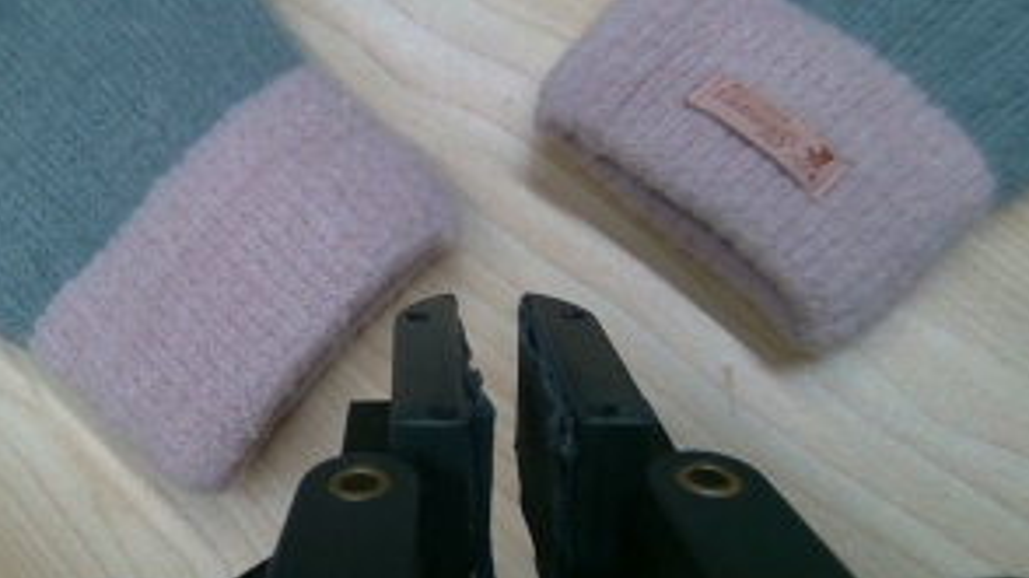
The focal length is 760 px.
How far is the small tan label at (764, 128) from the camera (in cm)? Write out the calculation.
Real span ≈ 3.1 cm
Opposite edges: (704, 82), (834, 182)
Apparent span = √((834 − 704)² + (182 − 82)²) = 164 px
Distance from the camera = focal length × real span / apparent span = 760 × 3.1 / 164 = 14.4 cm
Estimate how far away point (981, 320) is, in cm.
15.4
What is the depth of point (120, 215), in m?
0.16
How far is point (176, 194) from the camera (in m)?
0.16
